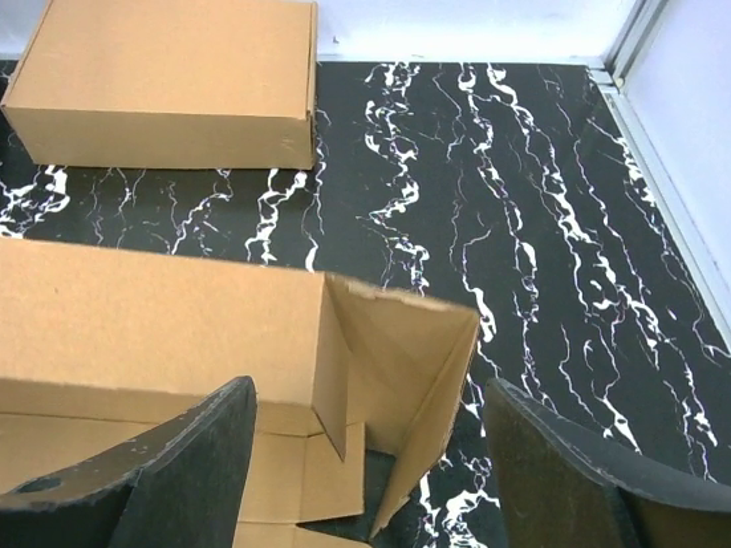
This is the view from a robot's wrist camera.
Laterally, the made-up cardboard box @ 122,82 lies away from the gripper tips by nine inches left.
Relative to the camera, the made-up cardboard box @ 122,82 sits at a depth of eighteen inches.
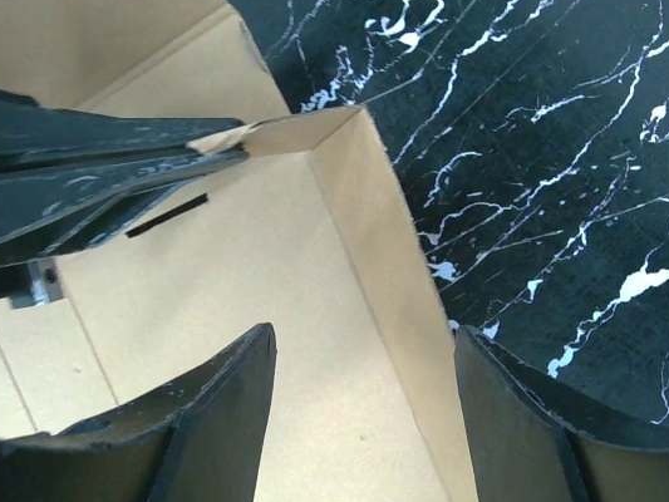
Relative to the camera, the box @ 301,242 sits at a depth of ten inches.
